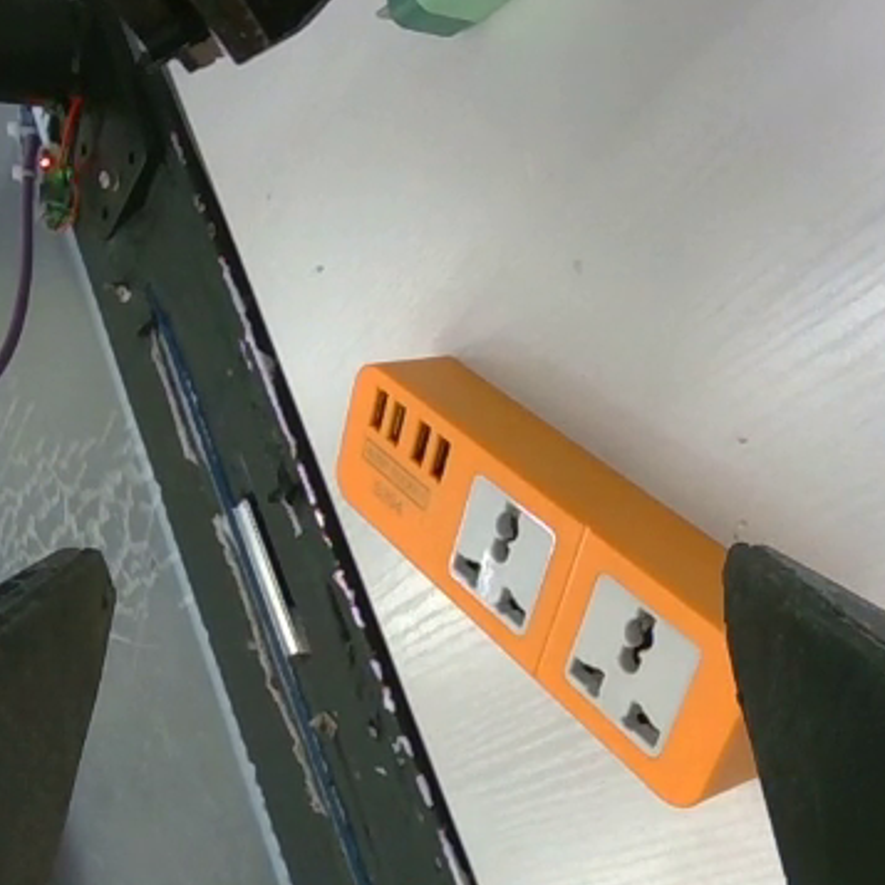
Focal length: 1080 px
If the free white outlet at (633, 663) slid sideways at a constant speed, which way, right or left, would get it out of the photo sooner? right
If the free white outlet had to be moved to sit on the centre marker, should it go left or right? left
